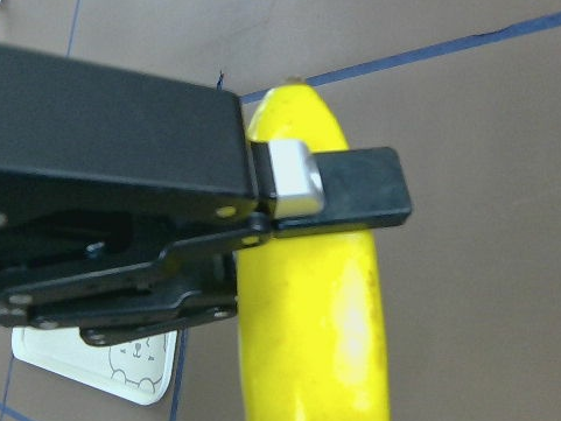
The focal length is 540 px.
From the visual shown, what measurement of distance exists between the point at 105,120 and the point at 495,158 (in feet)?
1.039

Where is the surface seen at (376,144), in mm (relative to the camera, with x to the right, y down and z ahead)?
(76, -53, 429)

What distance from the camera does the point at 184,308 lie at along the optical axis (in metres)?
0.162

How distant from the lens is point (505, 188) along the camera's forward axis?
1.150 feet

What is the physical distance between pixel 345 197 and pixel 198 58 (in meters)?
0.537

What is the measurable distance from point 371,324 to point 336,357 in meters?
0.012

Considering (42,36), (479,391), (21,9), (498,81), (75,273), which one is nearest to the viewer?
(75,273)

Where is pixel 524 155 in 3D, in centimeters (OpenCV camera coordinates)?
(15.7, -3.5, 34.7)

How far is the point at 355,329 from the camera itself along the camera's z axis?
0.133 metres

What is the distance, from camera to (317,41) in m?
0.498

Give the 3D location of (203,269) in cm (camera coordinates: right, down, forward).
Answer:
(-2.2, 1.7, 15.8)

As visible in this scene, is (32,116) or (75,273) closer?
(32,116)

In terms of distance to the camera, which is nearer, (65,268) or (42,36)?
(65,268)

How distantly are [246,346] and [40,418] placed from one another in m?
0.682

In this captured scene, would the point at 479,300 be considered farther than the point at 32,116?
Yes

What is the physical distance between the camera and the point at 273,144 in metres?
0.121

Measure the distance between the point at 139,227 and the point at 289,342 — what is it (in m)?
0.046

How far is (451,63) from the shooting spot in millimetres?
397

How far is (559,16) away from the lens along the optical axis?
35.0 cm

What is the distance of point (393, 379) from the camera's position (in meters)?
0.377

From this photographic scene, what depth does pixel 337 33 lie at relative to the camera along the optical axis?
0.484 metres

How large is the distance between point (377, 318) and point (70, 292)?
75 mm

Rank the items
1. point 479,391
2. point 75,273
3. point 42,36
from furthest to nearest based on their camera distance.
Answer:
1. point 42,36
2. point 479,391
3. point 75,273
